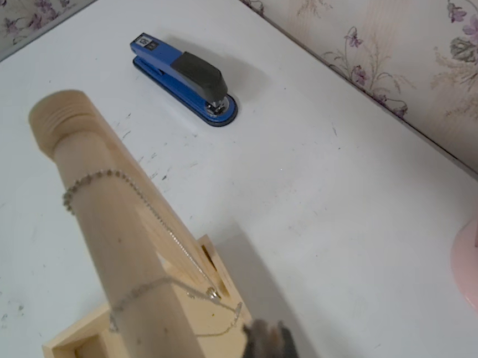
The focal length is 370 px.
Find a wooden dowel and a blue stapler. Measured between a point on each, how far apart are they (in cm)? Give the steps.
Wooden dowel: pixel (124, 235), depth ≈ 11.6 cm
Blue stapler: pixel (176, 69), depth ≈ 40.5 cm
Difference in the image plane ≈ 10.8 cm
Depth difference = 40.5 - 11.6 = 28.9 cm
Straight-line distance = √(difference in the image plane² + depth difference²) = √(10.8² + 28.9²) = 30.9 cm
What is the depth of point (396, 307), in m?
0.329
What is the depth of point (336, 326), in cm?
32.3
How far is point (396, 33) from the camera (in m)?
0.381
